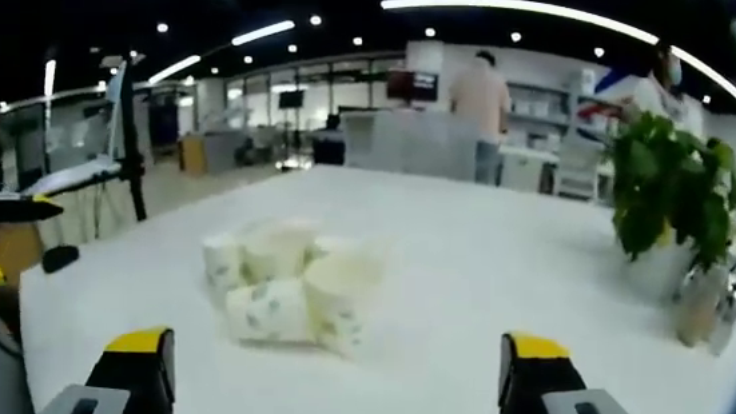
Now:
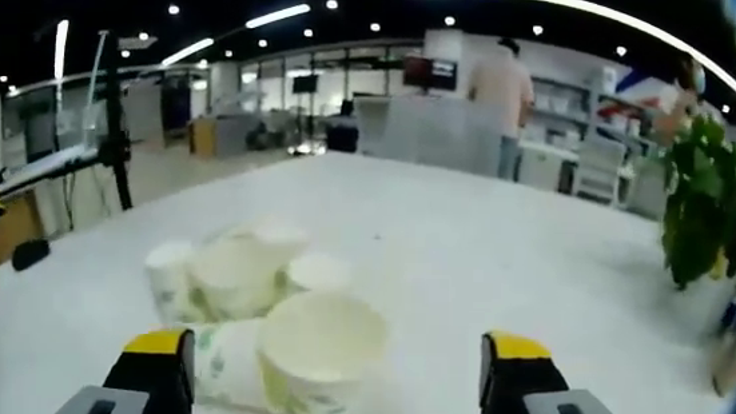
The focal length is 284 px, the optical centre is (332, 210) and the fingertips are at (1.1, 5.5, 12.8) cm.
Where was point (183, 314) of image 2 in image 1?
[234, 283]
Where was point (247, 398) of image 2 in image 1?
[294, 333]
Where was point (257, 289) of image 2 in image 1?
[293, 259]
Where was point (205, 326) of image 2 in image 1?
[257, 286]
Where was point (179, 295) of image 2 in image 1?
[232, 269]
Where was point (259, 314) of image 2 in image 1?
[297, 275]
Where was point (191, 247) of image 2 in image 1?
[234, 236]
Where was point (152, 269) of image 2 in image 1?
[211, 249]
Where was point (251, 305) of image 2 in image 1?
[288, 272]
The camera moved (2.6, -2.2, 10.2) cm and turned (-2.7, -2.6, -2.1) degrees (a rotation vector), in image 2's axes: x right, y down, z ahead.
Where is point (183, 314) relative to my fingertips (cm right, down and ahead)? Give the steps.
Same point in image 1: (234, 283)
Lens distortion: too large to triangulate
Estimated depth ≈ 21.0 cm
Right of the camera ≈ -12.9 cm
Down from the camera ≈ 9.0 cm
From the fingertips = (right, down, depth) − fingertips = (-12.9, 9.0, 21.0) − (1.1, 5.5, 12.8) = (-14.0, 3.5, 8.2) cm
Between the fingers? no
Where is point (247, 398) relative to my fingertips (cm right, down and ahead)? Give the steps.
Same point in image 1: (294, 333)
Lens distortion: too large to triangulate
Estimated depth ≈ 14.5 cm
Right of the camera ≈ -5.3 cm
Down from the camera ≈ 11.9 cm
From the fingertips = (right, down, depth) − fingertips = (-5.3, 11.9, 14.5) − (1.1, 5.5, 12.8) = (-6.4, 6.4, 1.7) cm
Between the fingers? no
